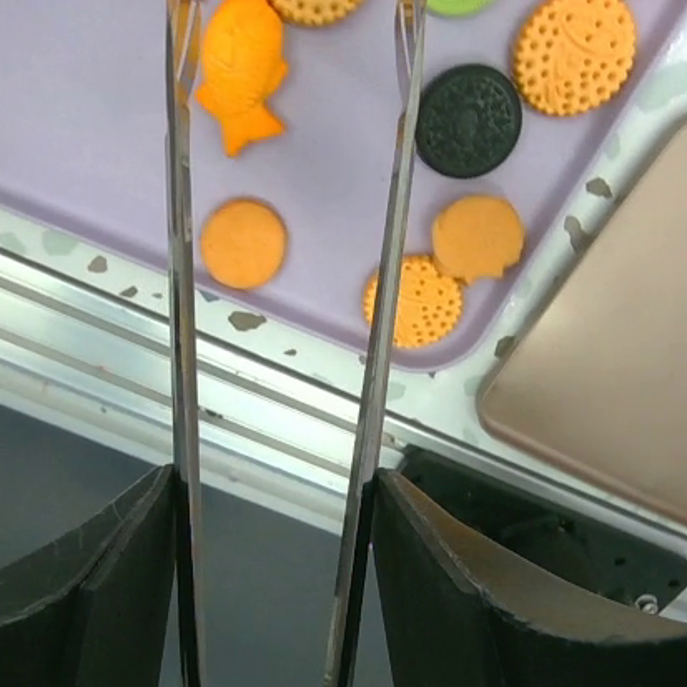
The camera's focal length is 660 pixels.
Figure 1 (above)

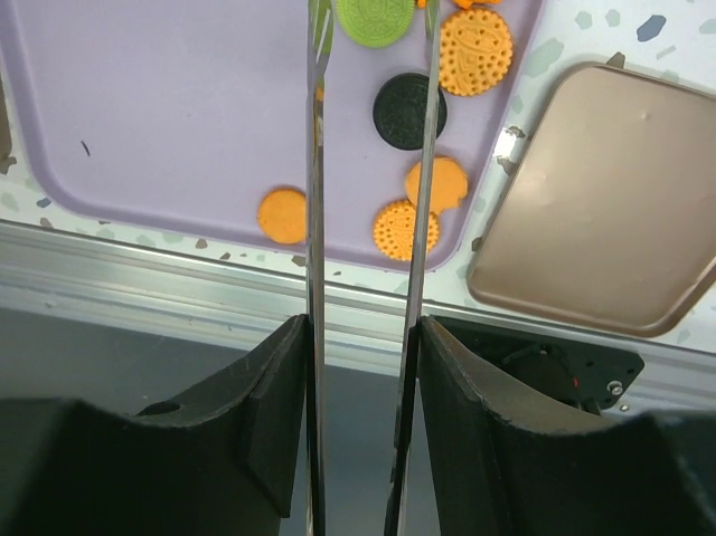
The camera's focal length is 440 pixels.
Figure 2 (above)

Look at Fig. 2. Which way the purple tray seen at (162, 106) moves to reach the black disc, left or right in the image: right.
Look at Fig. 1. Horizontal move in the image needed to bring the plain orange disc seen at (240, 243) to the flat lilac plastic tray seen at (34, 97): left.
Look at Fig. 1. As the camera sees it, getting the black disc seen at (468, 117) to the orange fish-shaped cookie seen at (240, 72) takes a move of 0.096 m to the left, 0.017 m up and 0.004 m back.
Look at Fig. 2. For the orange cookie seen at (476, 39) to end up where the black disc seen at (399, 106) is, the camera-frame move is 0.042 m to the left, 0.031 m down and 0.021 m forward.
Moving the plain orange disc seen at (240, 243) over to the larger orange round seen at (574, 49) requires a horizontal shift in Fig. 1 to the right.
